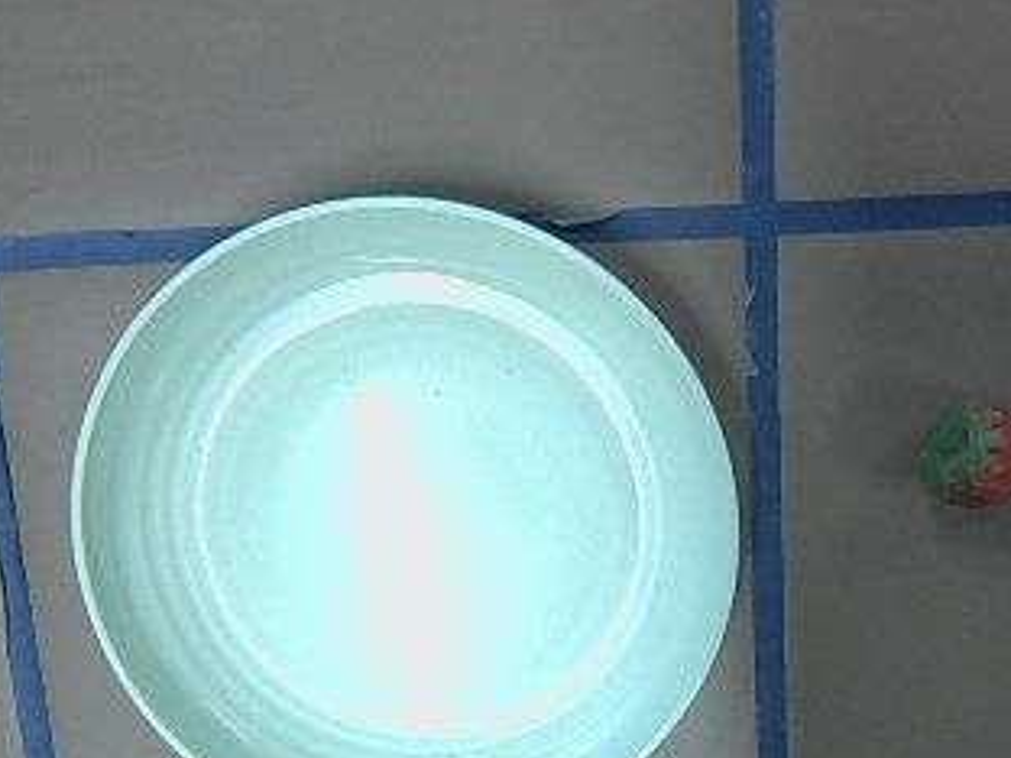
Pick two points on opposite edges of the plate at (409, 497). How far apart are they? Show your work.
Actual span ≈ 19.7 cm
Edge pixels: (72, 523), (737, 523)
Span in pixels = 737 − 72 = 665 px
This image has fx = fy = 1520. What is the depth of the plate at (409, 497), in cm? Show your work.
Distance = focal length × actual span / span in pixels = 1520 × 19.7 / 665 = 45.0 cm
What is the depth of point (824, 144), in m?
0.442
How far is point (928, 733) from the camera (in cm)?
49.1
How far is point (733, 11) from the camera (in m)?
0.432
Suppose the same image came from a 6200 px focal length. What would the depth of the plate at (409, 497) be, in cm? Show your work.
Distance = focal length × actual span / span in pixels = 6200 × 19.7 / 665 = 183.7 cm
